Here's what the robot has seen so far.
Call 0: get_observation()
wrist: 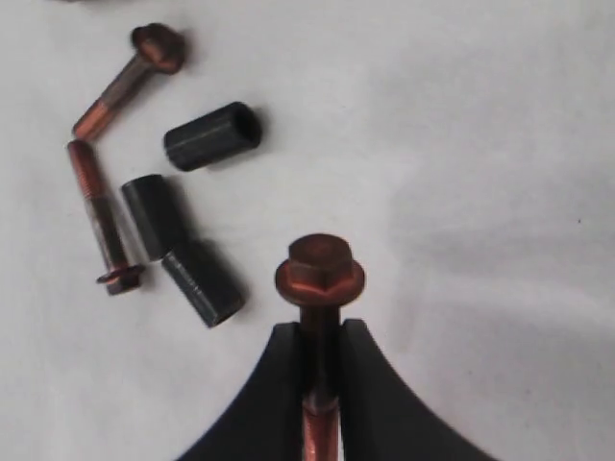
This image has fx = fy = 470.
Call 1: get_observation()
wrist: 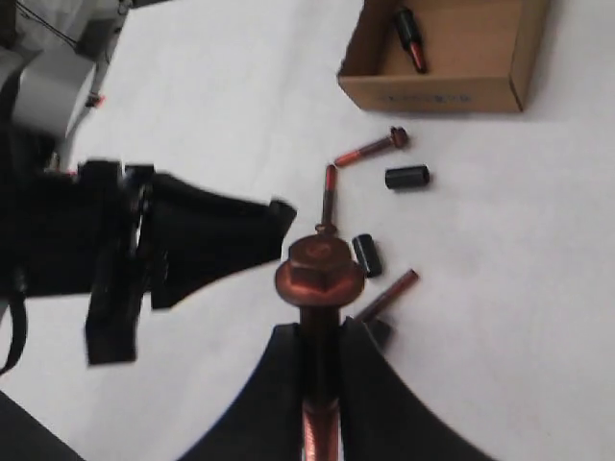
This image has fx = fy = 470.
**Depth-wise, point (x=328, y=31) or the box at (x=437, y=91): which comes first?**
the box at (x=437, y=91)

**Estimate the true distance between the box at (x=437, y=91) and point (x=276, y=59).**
8.8 in

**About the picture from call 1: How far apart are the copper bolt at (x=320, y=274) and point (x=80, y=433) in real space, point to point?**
21.0 in

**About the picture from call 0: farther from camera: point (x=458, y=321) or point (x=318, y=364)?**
point (x=458, y=321)

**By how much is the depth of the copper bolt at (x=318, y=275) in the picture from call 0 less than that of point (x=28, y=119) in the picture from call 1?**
3.8 in

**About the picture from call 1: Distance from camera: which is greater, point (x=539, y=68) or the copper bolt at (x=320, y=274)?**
point (x=539, y=68)

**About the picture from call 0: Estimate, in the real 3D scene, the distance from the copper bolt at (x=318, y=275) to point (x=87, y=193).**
5.9 in

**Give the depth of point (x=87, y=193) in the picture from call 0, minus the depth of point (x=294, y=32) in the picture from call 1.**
-11.9 in

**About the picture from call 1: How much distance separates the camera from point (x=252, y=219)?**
9.6 in

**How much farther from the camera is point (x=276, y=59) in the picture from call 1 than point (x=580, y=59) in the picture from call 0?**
15.7 in

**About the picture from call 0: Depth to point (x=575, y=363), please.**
5.3 in

